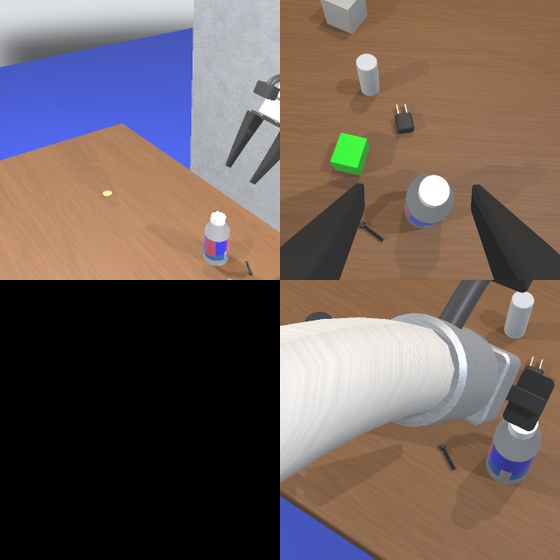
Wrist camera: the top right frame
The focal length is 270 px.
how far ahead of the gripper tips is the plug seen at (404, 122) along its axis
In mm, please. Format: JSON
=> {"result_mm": 248}
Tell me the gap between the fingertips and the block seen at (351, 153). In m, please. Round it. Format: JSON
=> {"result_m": 0.21}
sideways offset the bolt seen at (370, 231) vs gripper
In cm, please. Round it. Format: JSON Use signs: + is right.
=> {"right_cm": -6}
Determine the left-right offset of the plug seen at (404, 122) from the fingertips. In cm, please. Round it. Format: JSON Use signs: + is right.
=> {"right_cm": -2}
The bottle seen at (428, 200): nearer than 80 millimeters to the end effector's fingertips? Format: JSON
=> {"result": false}
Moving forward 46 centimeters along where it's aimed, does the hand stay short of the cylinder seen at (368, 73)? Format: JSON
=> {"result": false}
